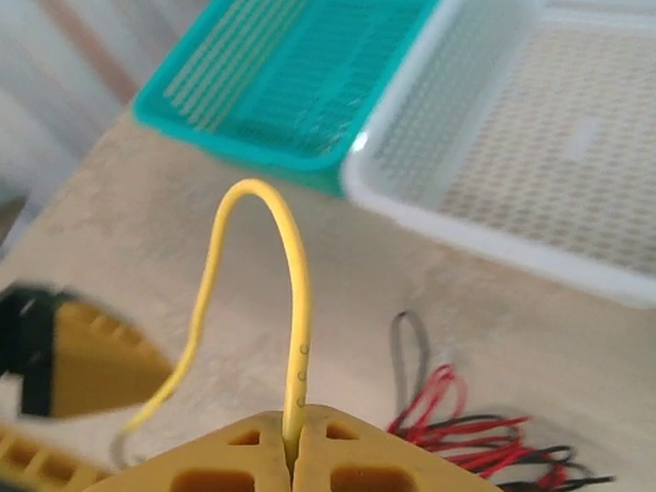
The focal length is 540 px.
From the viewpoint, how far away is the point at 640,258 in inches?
16.55

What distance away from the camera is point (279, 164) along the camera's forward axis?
44.4 centimetres

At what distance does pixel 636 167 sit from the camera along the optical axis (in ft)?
1.496

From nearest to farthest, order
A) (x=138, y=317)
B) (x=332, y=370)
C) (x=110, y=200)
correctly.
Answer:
(x=332, y=370), (x=138, y=317), (x=110, y=200)

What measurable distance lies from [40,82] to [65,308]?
1.876 feet

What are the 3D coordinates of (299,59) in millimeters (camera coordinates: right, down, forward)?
(-35, -226, 656)

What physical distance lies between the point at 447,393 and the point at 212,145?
0.288 m

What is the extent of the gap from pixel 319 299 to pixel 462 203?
154 mm

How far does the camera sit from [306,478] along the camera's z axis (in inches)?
2.69

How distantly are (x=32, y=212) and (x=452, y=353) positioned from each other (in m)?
0.612

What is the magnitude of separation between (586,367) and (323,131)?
33.9 centimetres

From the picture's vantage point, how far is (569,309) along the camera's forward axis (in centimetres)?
42.4

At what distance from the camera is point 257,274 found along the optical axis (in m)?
0.526

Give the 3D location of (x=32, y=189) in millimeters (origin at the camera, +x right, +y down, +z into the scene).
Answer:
(-413, -79, 728)

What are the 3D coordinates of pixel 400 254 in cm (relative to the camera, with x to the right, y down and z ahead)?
(6.4, 0.7, 49.1)

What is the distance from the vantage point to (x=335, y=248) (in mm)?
515

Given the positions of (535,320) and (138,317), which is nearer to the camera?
(535,320)

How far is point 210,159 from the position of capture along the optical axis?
62.6cm

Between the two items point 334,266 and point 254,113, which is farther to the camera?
point 254,113

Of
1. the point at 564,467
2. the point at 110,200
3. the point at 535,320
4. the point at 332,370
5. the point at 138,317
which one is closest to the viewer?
the point at 564,467

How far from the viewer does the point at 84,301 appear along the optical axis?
0.258m

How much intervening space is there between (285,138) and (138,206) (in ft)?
0.632
